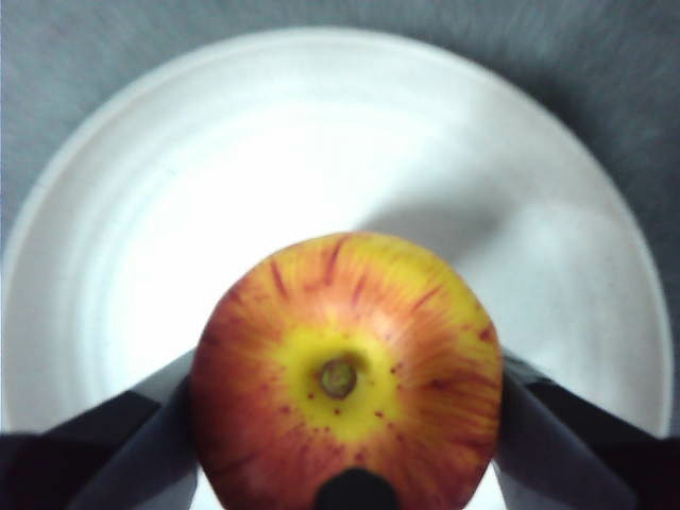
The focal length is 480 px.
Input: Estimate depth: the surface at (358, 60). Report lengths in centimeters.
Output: 13.7 cm
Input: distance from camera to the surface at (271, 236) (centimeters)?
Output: 16.6 cm
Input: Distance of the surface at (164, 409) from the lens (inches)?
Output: 3.6 in
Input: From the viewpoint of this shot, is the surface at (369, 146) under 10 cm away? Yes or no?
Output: no
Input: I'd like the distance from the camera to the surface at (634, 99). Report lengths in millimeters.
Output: 152 mm
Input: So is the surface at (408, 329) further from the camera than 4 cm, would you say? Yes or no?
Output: yes
